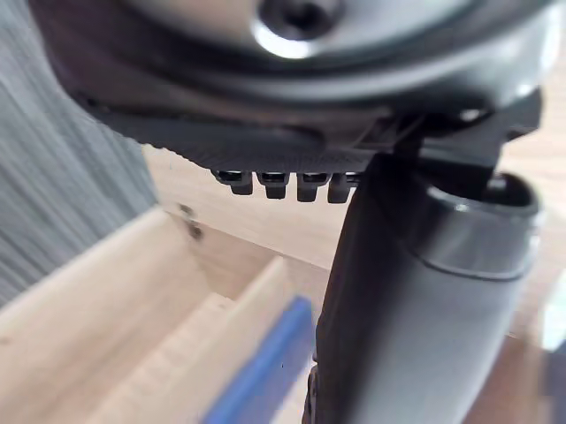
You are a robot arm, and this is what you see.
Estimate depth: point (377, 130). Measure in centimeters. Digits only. 5.3
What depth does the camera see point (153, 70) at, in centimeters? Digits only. 4.4
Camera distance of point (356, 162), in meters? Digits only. 0.070
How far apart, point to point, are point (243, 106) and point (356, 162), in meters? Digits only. 0.034
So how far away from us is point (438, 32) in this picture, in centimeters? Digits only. 3.8
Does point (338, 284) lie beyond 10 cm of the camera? no
